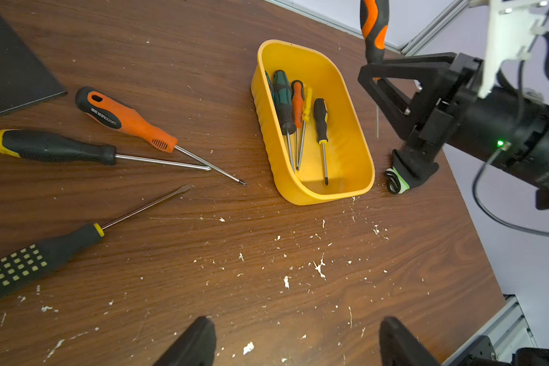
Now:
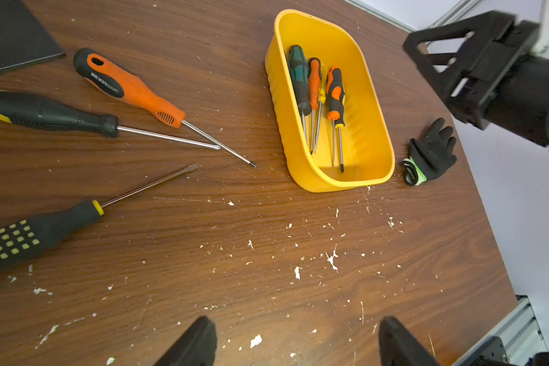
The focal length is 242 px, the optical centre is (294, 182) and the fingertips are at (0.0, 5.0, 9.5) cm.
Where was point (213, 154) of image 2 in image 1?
[204, 175]
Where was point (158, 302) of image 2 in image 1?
[156, 315]
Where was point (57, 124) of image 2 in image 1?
[62, 157]
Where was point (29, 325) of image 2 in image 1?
[37, 340]
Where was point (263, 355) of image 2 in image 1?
[255, 361]
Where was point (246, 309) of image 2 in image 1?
[238, 318]
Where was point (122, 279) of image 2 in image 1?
[122, 294]
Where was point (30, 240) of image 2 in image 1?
[39, 262]
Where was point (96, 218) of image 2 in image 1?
[97, 239]
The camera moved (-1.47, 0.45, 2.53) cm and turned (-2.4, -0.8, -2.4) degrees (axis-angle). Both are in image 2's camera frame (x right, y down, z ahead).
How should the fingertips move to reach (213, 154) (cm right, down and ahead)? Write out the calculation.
Match in image 1: (204, 175)
Lens distortion: small
Without the rotation = (204, 175) rotated by (2.4, 0.8, 2.4) degrees = (208, 161)
Disparity in y = 161 − 154 = 7 px, too small to triangulate
Estimated depth ≈ 29.0 cm
Right of the camera ≈ -9.7 cm
Down from the camera ≈ -3.2 cm
From the fingertips = (right, down, depth) − fingertips = (-9.7, -3.2, 29.0) − (0.0, 5.0, 9.5) = (-9.7, -8.2, 19.5) cm
Between the fingers? no
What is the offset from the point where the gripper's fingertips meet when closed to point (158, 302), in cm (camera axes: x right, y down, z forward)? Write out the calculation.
Match in image 1: (156, 315)
Lens distortion: small
Without the rotation = (156, 315) rotated by (2.4, 0.8, 2.4) degrees = (158, 296)
Disparity in y = 296 − 302 = -6 px, too small to triangulate
Estimated depth ≈ 22.2 cm
Right of the camera ≈ -12.5 cm
Down from the camera ≈ 10.2 cm
From the fingertips = (right, down, depth) − fingertips = (-12.5, 10.2, 22.2) − (0.0, 5.0, 9.5) = (-12.5, 5.2, 12.7) cm
Between the fingers? no
